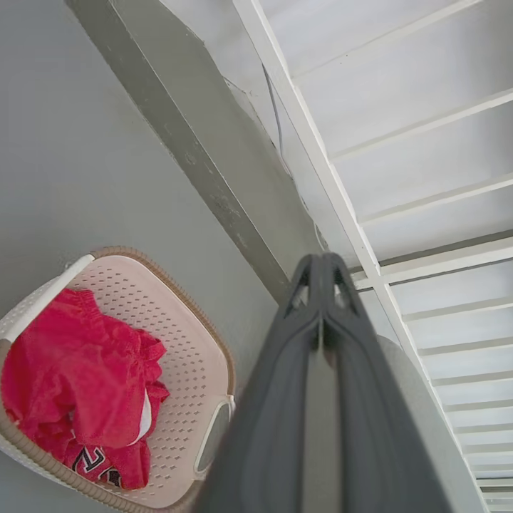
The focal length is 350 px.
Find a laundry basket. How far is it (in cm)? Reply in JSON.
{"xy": [139, 296], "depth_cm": 47.2}
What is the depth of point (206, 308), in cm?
69.9
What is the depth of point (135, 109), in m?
0.670
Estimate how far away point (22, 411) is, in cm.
32.1
